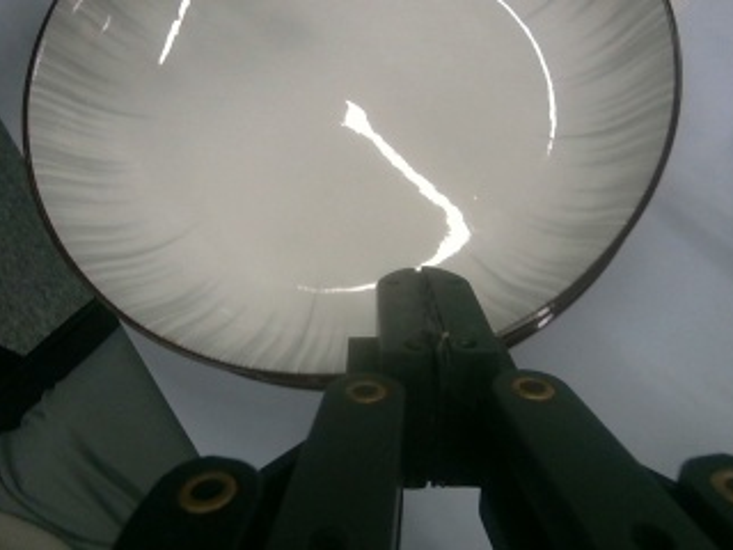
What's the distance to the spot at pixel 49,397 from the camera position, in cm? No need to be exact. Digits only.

26

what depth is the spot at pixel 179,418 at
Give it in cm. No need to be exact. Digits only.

16

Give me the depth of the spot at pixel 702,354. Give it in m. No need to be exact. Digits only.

0.15

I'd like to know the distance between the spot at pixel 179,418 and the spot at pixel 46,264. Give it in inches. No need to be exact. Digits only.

36

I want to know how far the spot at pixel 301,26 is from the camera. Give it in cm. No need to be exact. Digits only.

19

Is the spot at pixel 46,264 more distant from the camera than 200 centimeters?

No

